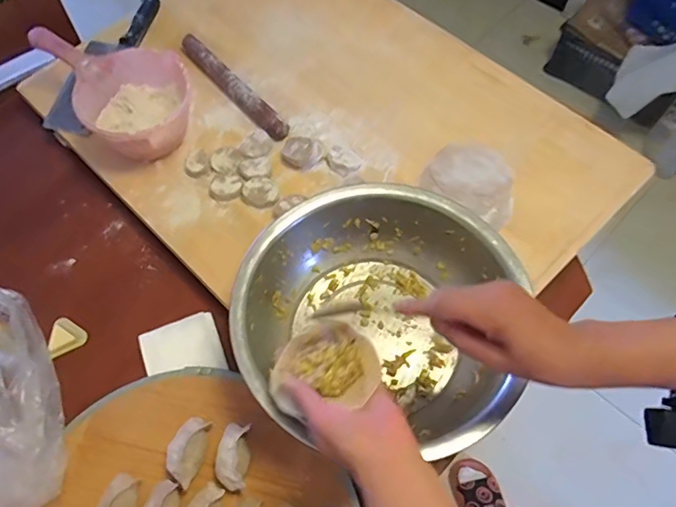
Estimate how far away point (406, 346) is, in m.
0.501
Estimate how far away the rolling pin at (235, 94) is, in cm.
73.9
